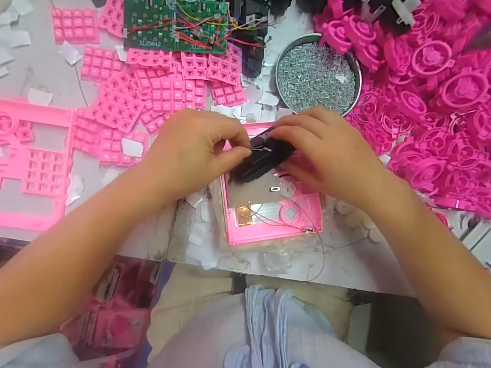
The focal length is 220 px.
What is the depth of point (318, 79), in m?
0.333
